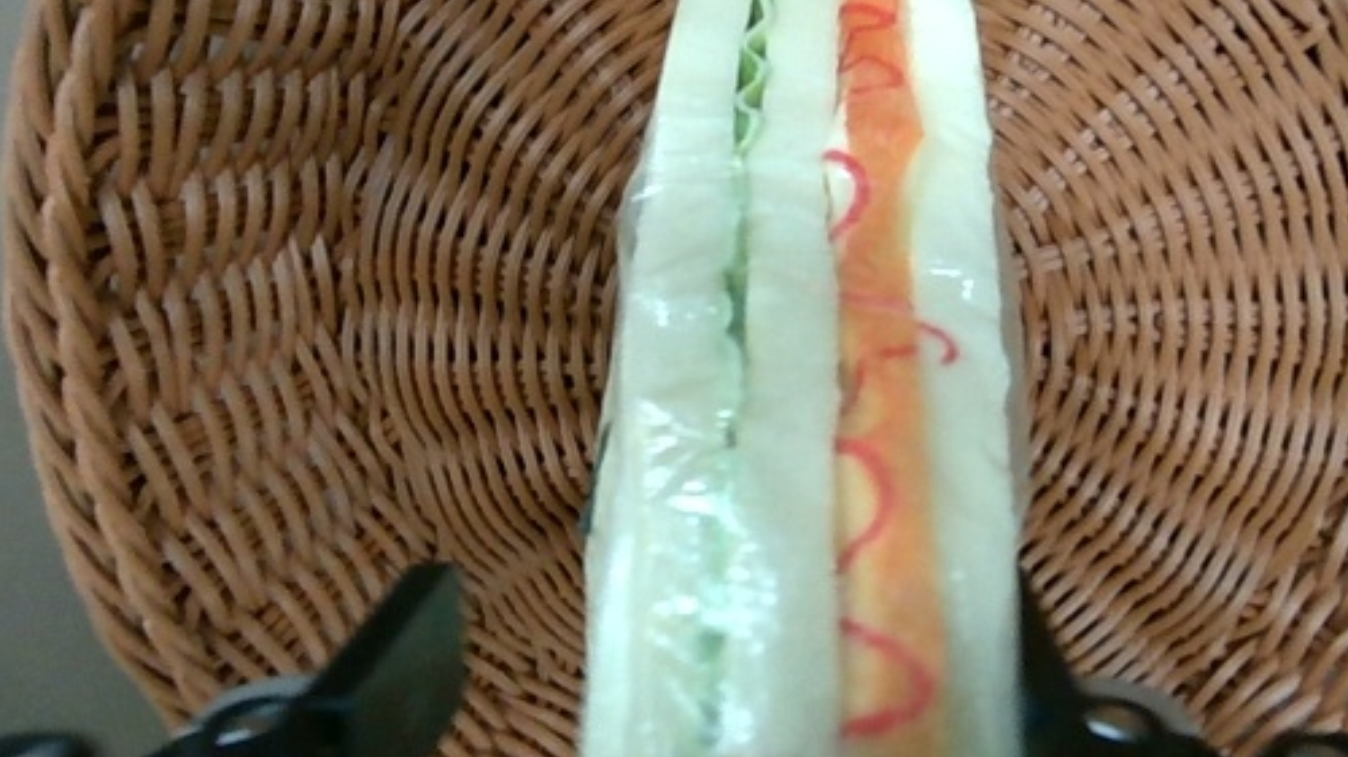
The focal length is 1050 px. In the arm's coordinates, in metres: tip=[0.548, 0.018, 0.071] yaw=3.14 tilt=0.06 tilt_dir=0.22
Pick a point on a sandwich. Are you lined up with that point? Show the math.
Sandwich: pixel (810, 410)
Spot straight below the gripper: (725, 596)
Offset right in the image ≈ 0.016 m
Offset up in the image ≈ 0.040 m
Image right, in the arm's axes = (cos(yaw), sin(yaw)) = (cos(3.14), sin(3.14)) = (-1.000, 0.002)
Image up, in the arm's axes = (-sin(yaw), cos(yaw)) = (-0.002, -1.000)
Move = offset right * image right + offset up * image up = 0.016 * (-1.000, 0.002) + 0.040 * (-0.002, -1.000) = (-0.016, -0.040) m
New position = tip + move = (0.548, 0.018) + (-0.016, -0.040) = (0.532, -0.022) m
Distance to move = sqrt((-0.016)^2 + (-0.040)^2) = 0.043 m
Lined up (within 0.02 m)? 0.043 >= 0.02, so no
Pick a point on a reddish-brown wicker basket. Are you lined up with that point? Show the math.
Reddish-brown wicker basket: pixel (338, 141)
Spot straight below the gripper: (725, 596)
Offset right in the image ≈ -0.082 m
Offset up in the image ≈ 0.069 m
Image right, in the arm's axes = (cos(yaw), sin(yaw)) = (cos(3.14), sin(3.14)) = (-1.000, 0.002)
Image up, in the arm's axes = (-sin(yaw), cos(yaw)) = (-0.002, -1.000)
Move = offset right * image right + offset up * image up = -0.082 * (-1.000, 0.002) + 0.069 * (-0.002, -1.000) = (0.082, -0.069) m
New position = tip + move = (0.548, 0.018) + (0.082, -0.069) = (0.630, -0.051) m
Distance to move = sqrt(0.082^2 + (-0.069)^2) = 0.107 m
Lined up (within 0.02 m)? 0.107 >= 0.02, so no
